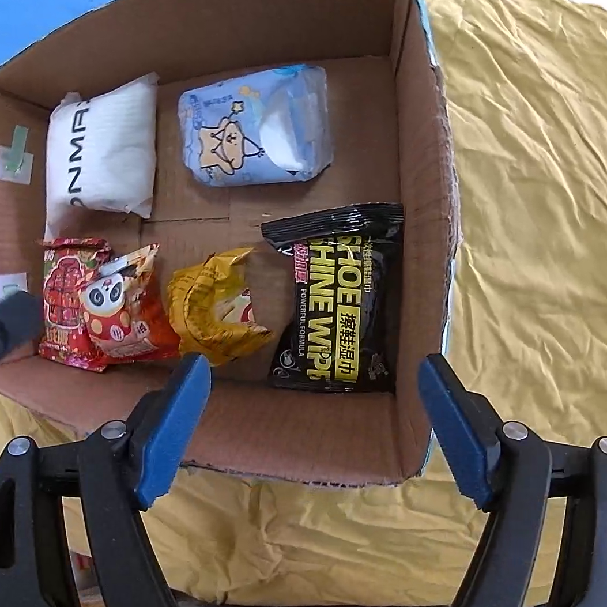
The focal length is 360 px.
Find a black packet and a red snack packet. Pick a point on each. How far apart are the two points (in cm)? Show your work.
Black packet: pixel (345, 252), depth ≈ 21.2 cm
Red snack packet: pixel (124, 315), depth ≈ 21.0 cm
Gap in the image plane ≈ 14.8 cm
Depth gap = 21.2 - 21.0 = 0.2 cm
Distance = √(gap in the image plane² + depth gap²) = √(14.8² + 0.2²) = 14.8 cm
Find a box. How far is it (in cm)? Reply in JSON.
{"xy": [339, 10], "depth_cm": 18.4}
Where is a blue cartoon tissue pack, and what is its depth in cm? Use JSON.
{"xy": [259, 127], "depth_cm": 19.8}
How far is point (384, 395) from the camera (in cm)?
22.1
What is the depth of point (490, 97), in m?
0.226
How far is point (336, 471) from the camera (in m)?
0.140
